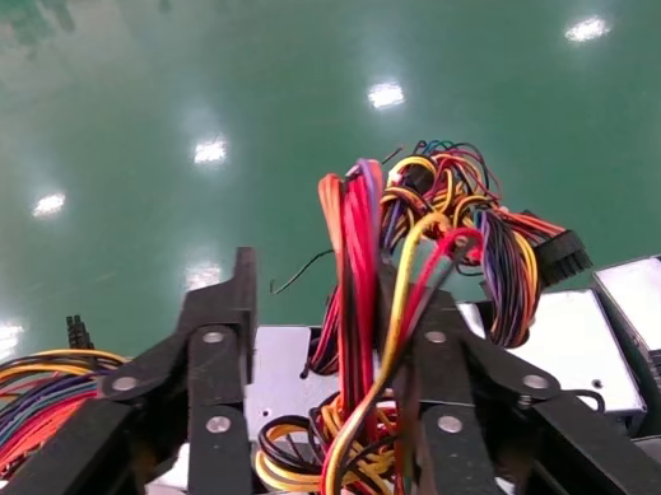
<question>Is the gap between the camera and the point at <313, 393> smaller than 10 cm?
[1] Yes
[2] No</question>
<answer>2</answer>
<question>how far between the point at <298, 349> and the point at <623, 285>
[1] 34.8 cm
[2] 15.8 cm
[3] 23.5 cm
[4] 10.7 cm</question>
<answer>2</answer>
<question>How far is the point at <297, 376> from me, looking through this camera?
[1] 27.4 cm
[2] 6.1 cm
[3] 13.0 cm
[4] 58.0 cm</question>
<answer>1</answer>
<question>From this vantage point, how far off is the point at <270, 370>?
[1] 27.7 cm
[2] 13.1 cm</question>
<answer>1</answer>
